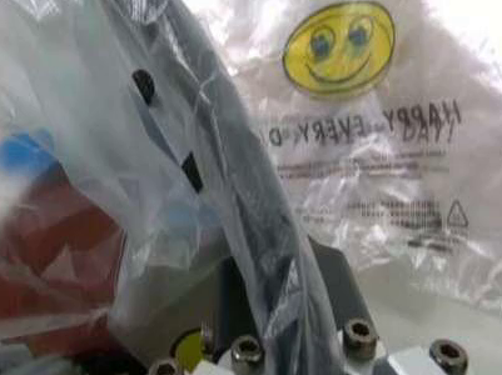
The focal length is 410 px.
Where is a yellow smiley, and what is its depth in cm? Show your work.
Pixel: (338, 51)
Opposite edges: (286, 48), (393, 48)
Size in pixels = 393 - 286 = 107 px
Actual size ~ 10.1 cm
Depth = focal length * actual size / size in pixels = 410 * 10.1 / 107 = 38.7 cm
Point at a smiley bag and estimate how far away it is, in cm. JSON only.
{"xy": [381, 54], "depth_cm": 36.3}
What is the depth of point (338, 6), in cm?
38.0
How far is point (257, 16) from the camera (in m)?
0.409
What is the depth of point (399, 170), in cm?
36.9
